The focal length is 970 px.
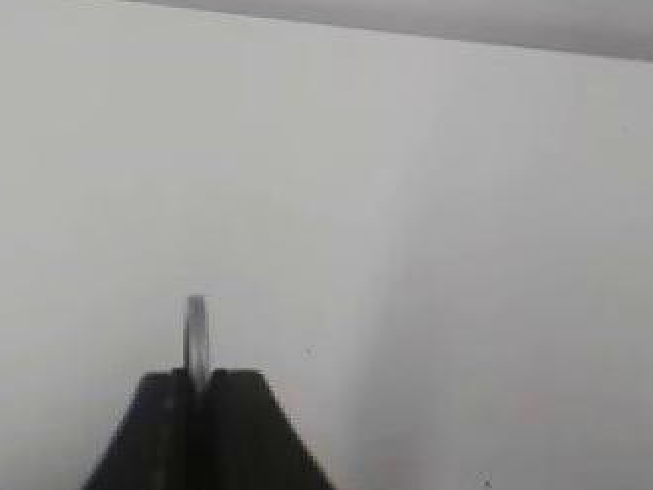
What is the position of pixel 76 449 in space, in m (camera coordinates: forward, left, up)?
(0.293, 0.076, -0.062)

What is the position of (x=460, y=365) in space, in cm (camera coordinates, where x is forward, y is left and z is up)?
(30.3, -4.0, -3.6)

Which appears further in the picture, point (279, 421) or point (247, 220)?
point (247, 220)

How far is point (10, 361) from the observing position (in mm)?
312

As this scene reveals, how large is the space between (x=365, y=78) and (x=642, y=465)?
0.557 feet

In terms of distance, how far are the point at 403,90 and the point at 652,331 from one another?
0.125 m

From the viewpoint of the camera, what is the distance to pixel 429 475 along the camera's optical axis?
0.285 metres

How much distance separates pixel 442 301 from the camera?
1.038 feet

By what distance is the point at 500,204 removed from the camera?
0.338m

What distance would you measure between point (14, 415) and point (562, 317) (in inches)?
6.80

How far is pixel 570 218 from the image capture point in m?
0.334

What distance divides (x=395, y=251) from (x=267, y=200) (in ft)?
0.161

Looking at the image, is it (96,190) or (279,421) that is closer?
(279,421)

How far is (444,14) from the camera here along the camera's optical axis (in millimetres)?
394

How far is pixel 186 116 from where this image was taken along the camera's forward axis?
368mm

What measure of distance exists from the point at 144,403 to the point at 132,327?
0.718 feet

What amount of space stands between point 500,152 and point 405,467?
4.79 inches

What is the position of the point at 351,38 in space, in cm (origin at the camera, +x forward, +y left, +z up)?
(39.0, -1.0, 8.2)

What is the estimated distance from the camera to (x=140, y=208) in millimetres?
345

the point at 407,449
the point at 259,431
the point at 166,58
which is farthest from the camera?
the point at 166,58

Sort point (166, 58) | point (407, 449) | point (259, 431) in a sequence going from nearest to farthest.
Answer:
point (259, 431) → point (407, 449) → point (166, 58)

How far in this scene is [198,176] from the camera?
352 millimetres
